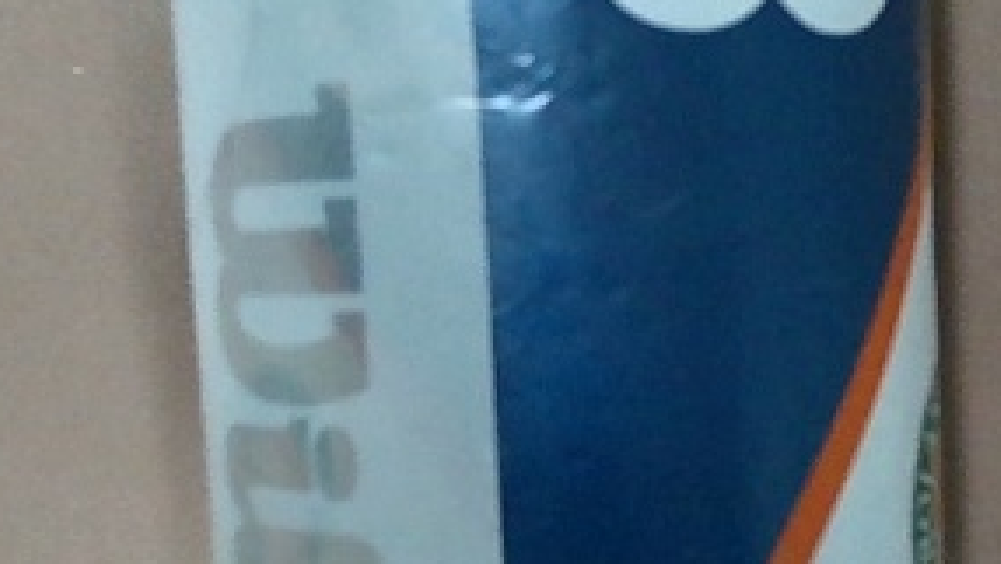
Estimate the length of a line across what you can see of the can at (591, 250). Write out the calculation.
Actual span ≈ 6.5 cm
Edge pixels: (192, 260), (934, 243)
Span in the image = √((934 − 192)² + (260 − 243)²) = 742 px
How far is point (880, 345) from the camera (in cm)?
11.5
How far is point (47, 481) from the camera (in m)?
0.181
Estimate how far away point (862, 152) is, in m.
0.113
